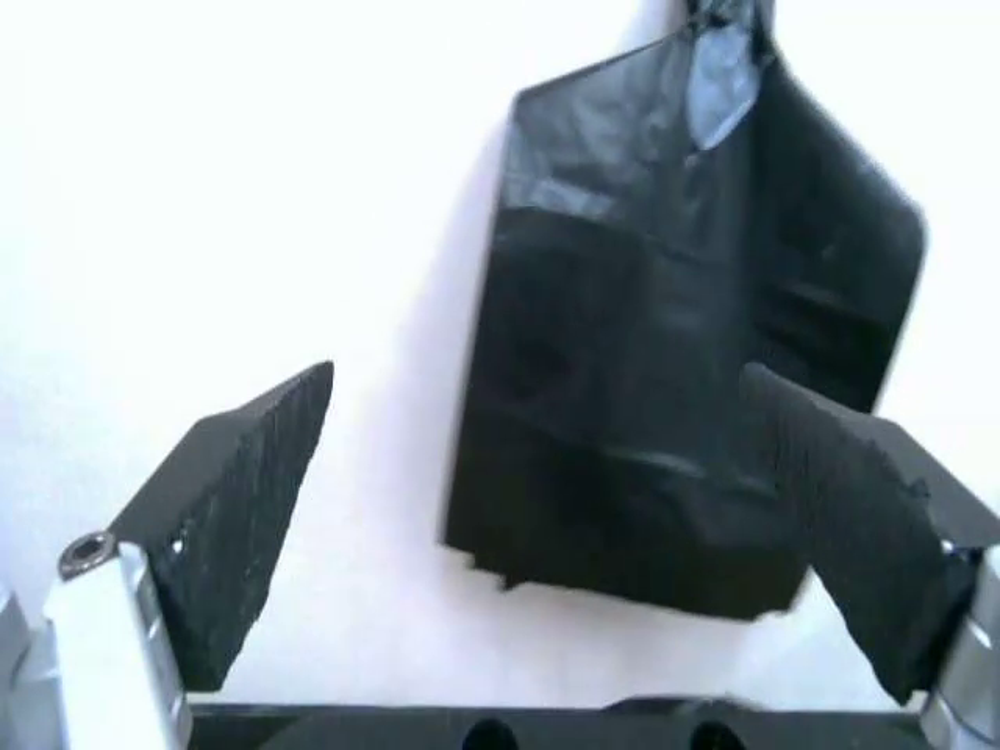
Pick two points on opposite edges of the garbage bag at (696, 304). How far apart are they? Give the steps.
True span ~ 29.6 cm
Edge pixels: (488, 271), (897, 336)
Span in the image = sqrt((897 - 488)**2 + (336 - 271)**2) = 414 px
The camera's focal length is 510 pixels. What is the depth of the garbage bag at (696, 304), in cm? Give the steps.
Depth = focal length * true span / span in the image = 510 * 29.6 / 414 = 36.5 cm
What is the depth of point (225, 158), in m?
0.38
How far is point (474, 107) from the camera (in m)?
0.39
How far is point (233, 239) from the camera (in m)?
0.40
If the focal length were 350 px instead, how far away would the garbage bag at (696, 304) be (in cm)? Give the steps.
Depth = focal length * true span / span in the image = 350 * 29.6 / 414 = 25.0 cm
